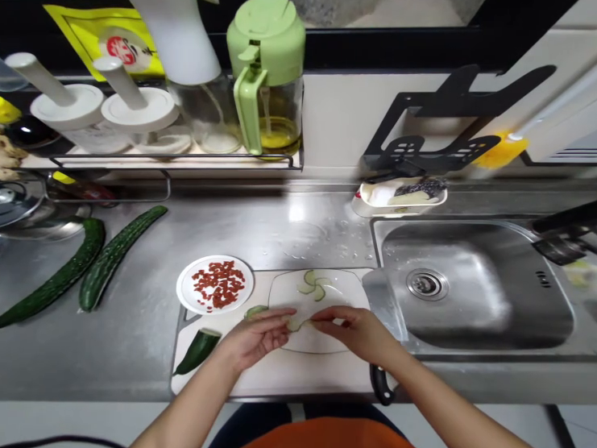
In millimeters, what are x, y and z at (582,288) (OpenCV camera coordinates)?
(733, 218, 728)

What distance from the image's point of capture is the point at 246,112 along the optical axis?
0.720 feet

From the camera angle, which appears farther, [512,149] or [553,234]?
[553,234]

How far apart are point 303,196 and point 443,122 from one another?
1.062 ft

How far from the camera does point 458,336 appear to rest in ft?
2.17

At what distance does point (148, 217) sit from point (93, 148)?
276 mm

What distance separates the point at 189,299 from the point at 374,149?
50.6cm

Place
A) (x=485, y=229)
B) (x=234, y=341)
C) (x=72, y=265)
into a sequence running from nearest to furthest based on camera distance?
(x=234, y=341) < (x=72, y=265) < (x=485, y=229)

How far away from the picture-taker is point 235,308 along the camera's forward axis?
476mm

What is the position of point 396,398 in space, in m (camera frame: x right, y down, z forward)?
(0.152, 0.363, 0.428)

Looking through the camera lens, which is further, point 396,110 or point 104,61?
point 396,110

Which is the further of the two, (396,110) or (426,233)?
(426,233)

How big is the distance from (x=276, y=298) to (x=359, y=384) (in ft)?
0.73

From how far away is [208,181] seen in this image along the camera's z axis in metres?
0.60

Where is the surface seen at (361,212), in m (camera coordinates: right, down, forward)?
(0.143, -0.037, 0.601)

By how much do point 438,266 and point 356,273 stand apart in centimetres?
36.0

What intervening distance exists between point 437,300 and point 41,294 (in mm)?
911

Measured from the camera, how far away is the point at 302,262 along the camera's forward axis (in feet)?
1.80

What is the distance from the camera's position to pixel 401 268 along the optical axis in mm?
760

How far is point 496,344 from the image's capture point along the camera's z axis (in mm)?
625

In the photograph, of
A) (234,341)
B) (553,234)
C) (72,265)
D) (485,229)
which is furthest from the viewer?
(485,229)

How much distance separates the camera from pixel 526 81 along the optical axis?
30.6 centimetres

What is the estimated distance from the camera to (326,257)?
556 mm
